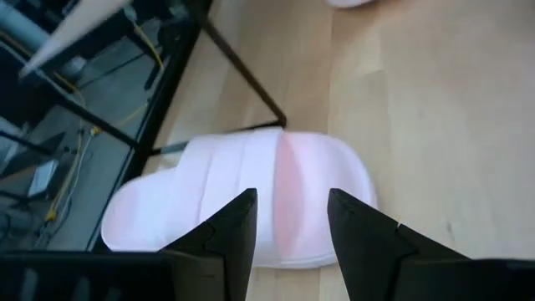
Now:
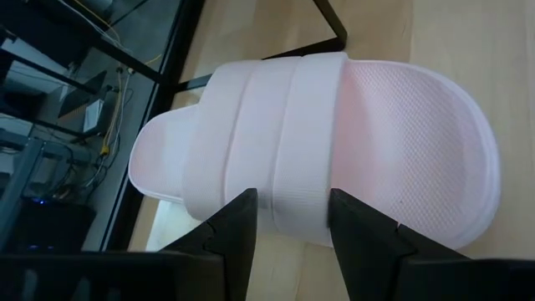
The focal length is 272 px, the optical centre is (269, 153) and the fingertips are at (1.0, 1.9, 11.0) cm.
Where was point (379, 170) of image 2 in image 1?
[309, 208]
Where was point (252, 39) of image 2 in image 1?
[218, 115]
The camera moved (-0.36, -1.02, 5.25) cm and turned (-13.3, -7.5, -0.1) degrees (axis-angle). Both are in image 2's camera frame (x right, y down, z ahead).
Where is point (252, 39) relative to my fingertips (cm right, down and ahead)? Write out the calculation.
In image 1: (218, 115)
Lens distortion: small, but the parallax is too slight for a reliable depth
Estimated depth ≈ 24.7 cm
Right of the camera = (x - centre x) × depth / focal length = (252 - 269) × 24.7 / 272 = -1.5 cm
Down from the camera = (y - centre y) × depth / focal length = (39 - 153) × 24.7 / 272 = -10.4 cm
Offset = (right, down, depth) - fingertips = (-1.5, -10.4, 24.7) - (1.0, 1.9, 11.0) = (-2.5, -12.3, 13.7) cm
Would closing now pinch that exact spot? no
